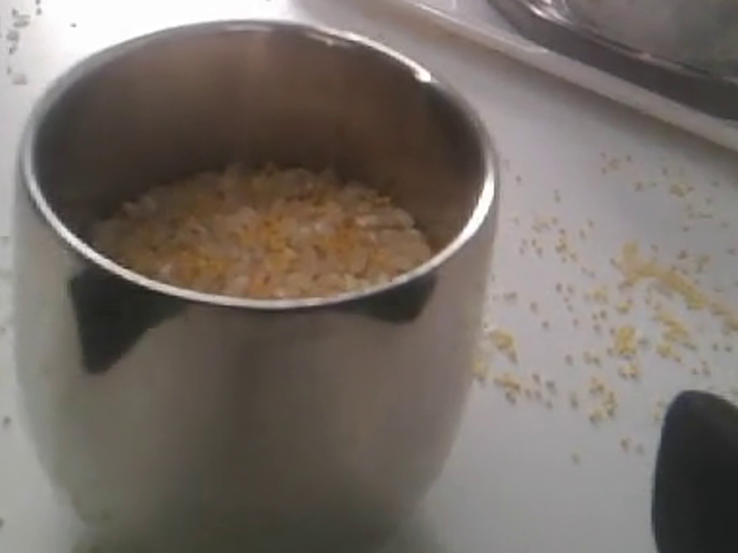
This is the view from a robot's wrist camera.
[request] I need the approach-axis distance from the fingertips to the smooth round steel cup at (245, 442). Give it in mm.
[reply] 8
